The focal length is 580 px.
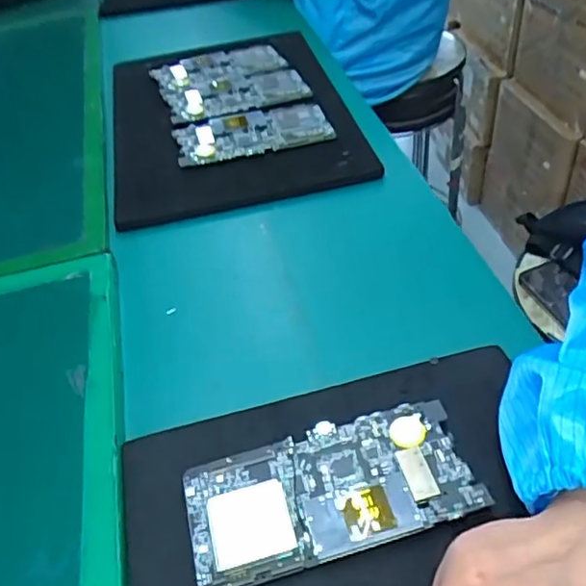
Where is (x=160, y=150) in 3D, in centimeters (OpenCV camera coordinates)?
(-13.1, -14.1, 57.9)

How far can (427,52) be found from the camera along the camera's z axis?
1083 mm

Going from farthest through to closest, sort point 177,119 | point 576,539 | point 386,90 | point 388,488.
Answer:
point 386,90 → point 177,119 → point 388,488 → point 576,539

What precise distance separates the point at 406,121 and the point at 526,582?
1.05 m

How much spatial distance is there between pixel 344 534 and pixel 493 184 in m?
1.43

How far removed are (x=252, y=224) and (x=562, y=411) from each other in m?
0.33

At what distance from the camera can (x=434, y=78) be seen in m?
1.14

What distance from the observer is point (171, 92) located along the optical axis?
674mm

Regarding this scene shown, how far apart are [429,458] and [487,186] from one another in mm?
1418

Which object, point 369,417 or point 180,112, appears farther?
point 180,112

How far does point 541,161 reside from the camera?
1.25 meters

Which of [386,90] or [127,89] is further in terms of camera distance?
[386,90]

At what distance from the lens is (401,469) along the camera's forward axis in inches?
12.72

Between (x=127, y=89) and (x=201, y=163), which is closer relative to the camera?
(x=201, y=163)

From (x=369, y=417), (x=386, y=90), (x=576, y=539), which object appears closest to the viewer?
(x=576, y=539)

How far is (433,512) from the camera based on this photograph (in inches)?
12.06

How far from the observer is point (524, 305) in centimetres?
81.4

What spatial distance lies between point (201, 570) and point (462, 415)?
6.86 inches

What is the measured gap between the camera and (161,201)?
526mm

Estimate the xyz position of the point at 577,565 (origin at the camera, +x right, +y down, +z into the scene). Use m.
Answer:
(0.111, 0.106, 0.228)

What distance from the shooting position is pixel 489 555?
0.782 ft

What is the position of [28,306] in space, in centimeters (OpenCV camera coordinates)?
(-20.3, 1.0, 44.8)

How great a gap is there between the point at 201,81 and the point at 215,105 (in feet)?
0.23
